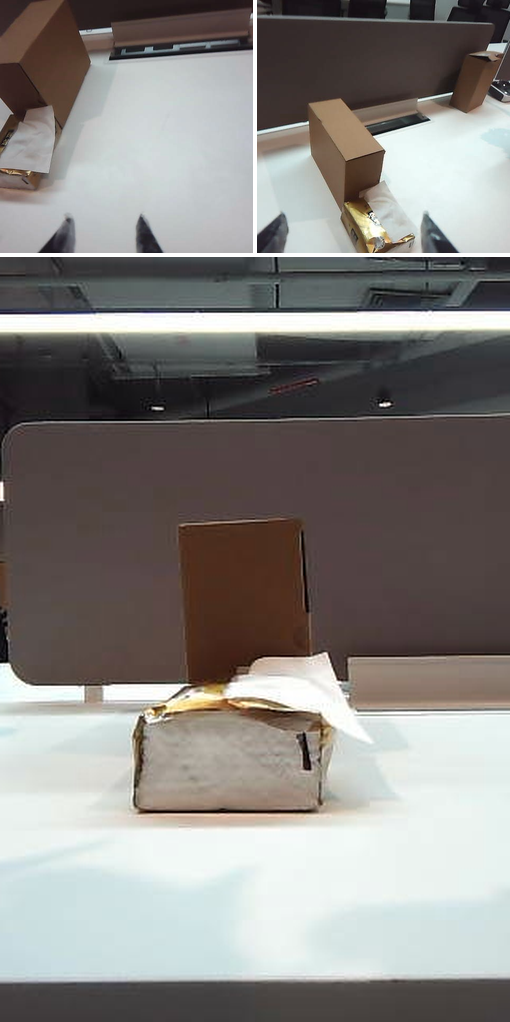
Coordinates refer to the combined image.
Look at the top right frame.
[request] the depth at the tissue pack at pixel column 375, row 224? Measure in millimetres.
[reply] Roughly 477 millimetres
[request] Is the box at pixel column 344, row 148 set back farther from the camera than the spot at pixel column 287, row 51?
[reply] No
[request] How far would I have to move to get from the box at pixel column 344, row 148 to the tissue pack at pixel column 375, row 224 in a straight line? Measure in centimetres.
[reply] Roughly 16.4 centimetres
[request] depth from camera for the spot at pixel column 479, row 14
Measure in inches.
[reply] Roughly 134.9 inches
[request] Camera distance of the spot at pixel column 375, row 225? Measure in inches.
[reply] Roughly 18.7 inches
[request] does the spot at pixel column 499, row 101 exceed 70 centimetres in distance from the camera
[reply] Yes
